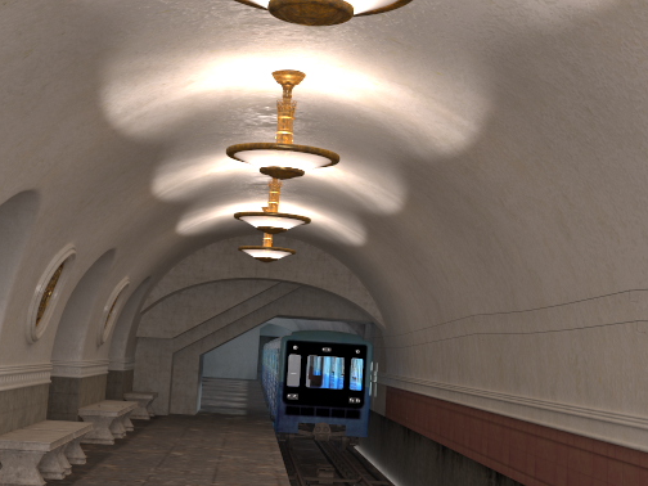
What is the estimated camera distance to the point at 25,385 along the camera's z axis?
1309 cm

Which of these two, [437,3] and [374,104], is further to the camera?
[374,104]

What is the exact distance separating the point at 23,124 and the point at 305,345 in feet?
61.2

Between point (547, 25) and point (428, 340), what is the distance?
490 inches

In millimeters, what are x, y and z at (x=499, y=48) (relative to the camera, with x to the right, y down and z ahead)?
(1196, -1327, 7714)

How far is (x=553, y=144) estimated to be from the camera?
860 centimetres

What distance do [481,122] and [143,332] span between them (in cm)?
1661

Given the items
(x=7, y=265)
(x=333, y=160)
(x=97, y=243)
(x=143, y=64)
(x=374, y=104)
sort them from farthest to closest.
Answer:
(x=97, y=243) > (x=7, y=265) > (x=374, y=104) > (x=333, y=160) > (x=143, y=64)

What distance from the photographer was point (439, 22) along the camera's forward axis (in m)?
7.81

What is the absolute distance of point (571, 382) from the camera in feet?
35.1

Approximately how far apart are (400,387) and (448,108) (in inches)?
532

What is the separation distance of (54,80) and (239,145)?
78.8 inches

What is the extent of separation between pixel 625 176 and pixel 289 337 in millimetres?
19476

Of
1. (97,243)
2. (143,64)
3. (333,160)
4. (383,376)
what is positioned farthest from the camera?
(383,376)

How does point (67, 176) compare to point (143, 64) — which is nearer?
point (143, 64)

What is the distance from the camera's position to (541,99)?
806 centimetres

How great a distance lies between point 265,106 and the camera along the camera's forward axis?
37.7 feet

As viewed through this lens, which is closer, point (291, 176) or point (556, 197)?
point (556, 197)

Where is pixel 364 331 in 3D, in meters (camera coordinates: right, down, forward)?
(1.10, 2.37, 30.89)

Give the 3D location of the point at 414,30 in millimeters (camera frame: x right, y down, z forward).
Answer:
(652, -1532, 8152)

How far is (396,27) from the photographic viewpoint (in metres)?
8.24

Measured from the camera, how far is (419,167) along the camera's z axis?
483 inches

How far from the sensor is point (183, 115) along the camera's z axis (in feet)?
36.8
